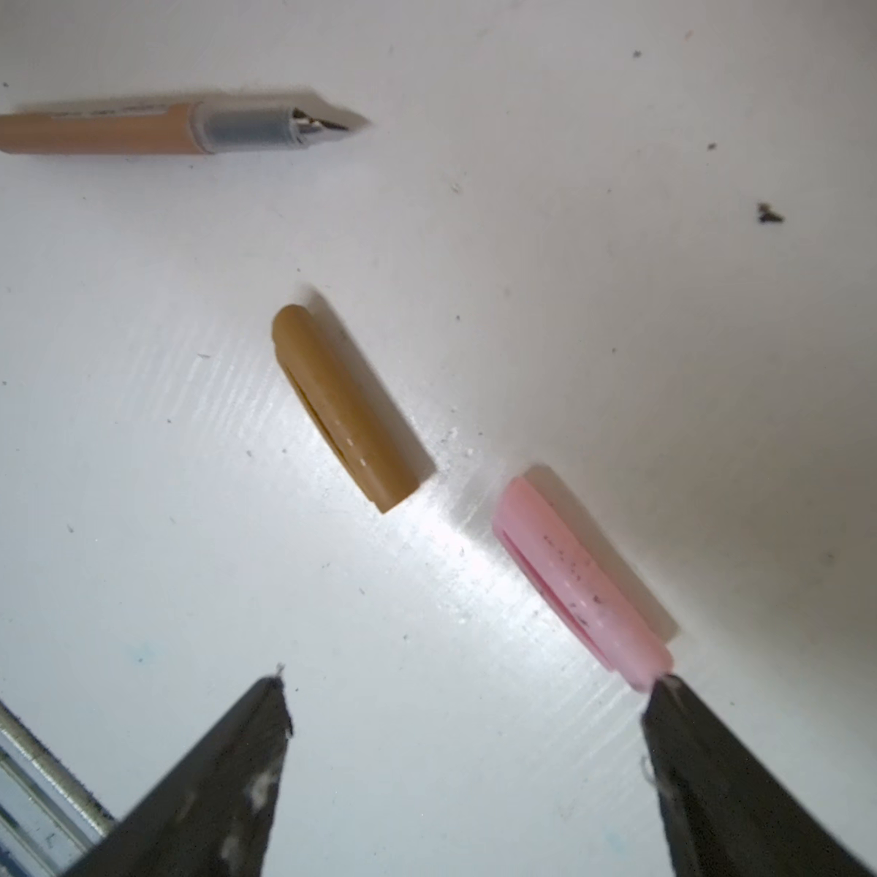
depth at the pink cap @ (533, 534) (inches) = 5.2
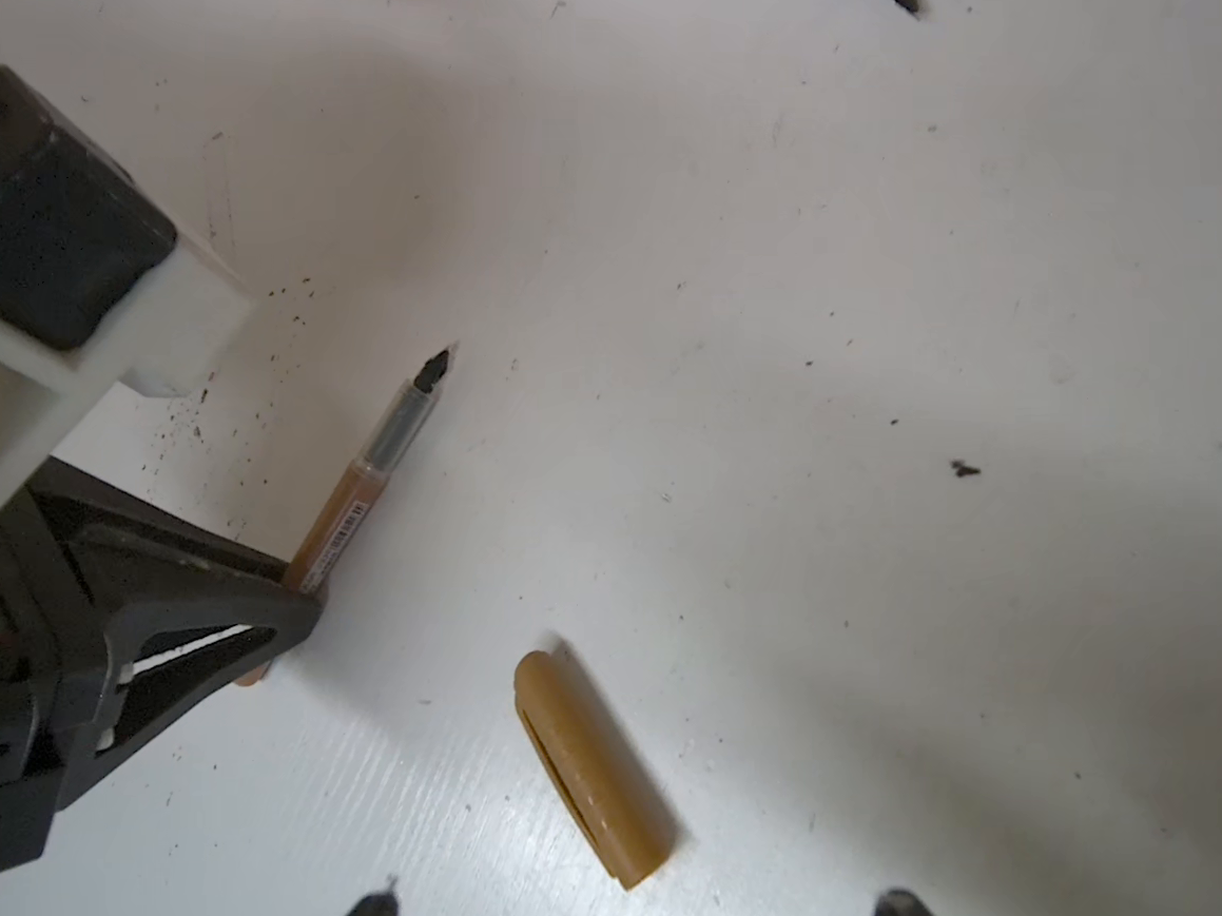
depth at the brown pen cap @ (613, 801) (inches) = 6.7
